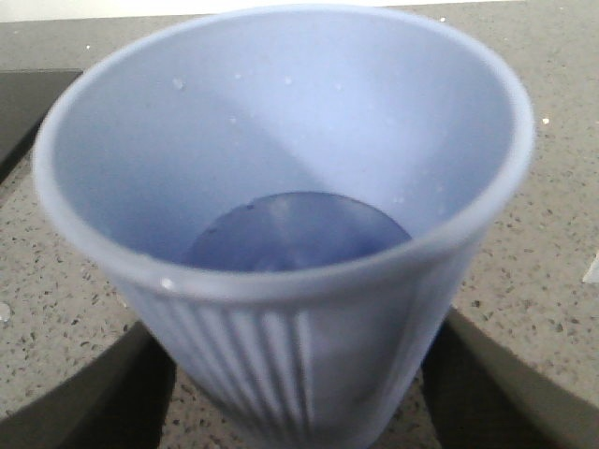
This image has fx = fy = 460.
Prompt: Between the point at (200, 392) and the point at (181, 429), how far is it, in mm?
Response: 13mm

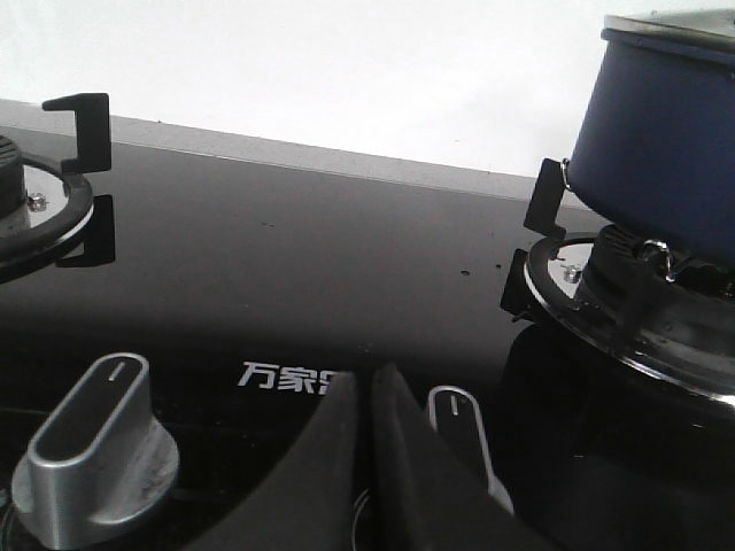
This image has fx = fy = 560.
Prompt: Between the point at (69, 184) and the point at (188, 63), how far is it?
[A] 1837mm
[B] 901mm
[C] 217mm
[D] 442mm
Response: [C] 217mm

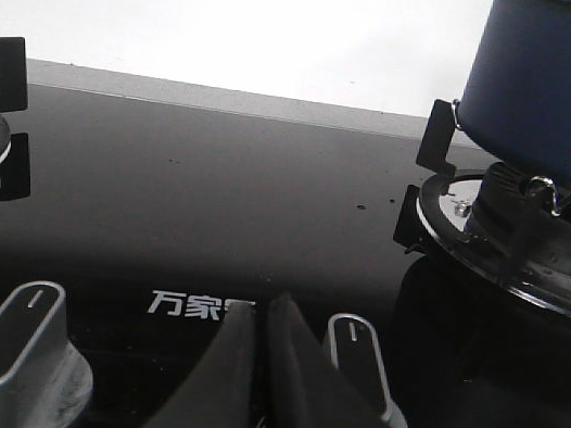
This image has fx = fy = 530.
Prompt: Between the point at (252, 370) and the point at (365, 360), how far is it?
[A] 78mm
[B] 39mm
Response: [A] 78mm

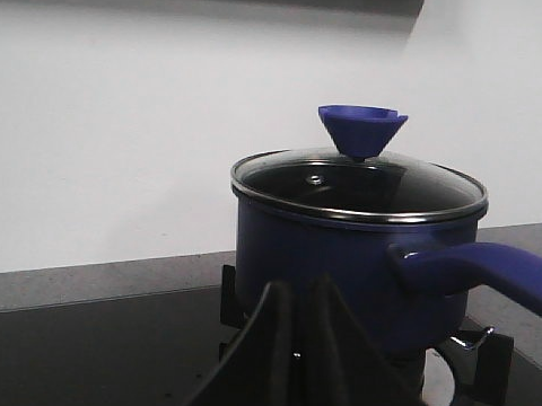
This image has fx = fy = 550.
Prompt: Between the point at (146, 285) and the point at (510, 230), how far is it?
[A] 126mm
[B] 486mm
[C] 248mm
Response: [B] 486mm

